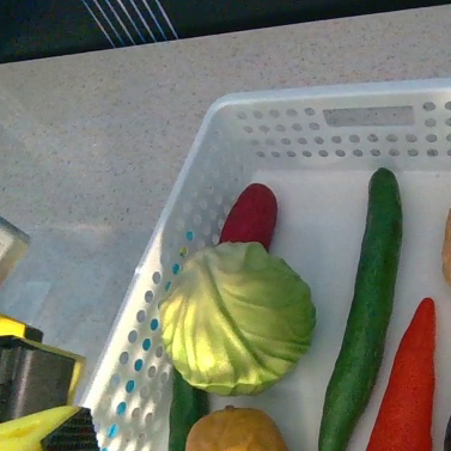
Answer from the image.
Which thirds line would the long cucumber have to cross the centre of the frame to reach: left or right?
1. right
2. left
=> 2
To narrow the gap between the light-green cabbage and the long cucumber by nudging only the long cucumber, which side of the long cucumber do you touch, left or right, in the camera's view?
1. left
2. right
=> 2
With y pointing up, when moving the mouse from the light-green cabbage to the red chili at 397,443, is the vertical offset negative or positive?
1. negative
2. positive
=> 1
Say someone nudges the red chili at 397,443 straight away from the middle of the picture. Would it slide right or left?
1. right
2. left
=> 1
Rotate this picture by 180°. Which side is the light-green cabbage on relative to the red chili at 397,443, right or left?
1. left
2. right
=> 2
Which way should the white perforated basket at 379,96 slide to reach the farther side edge of the photo, left or right?
1. right
2. left
=> 2
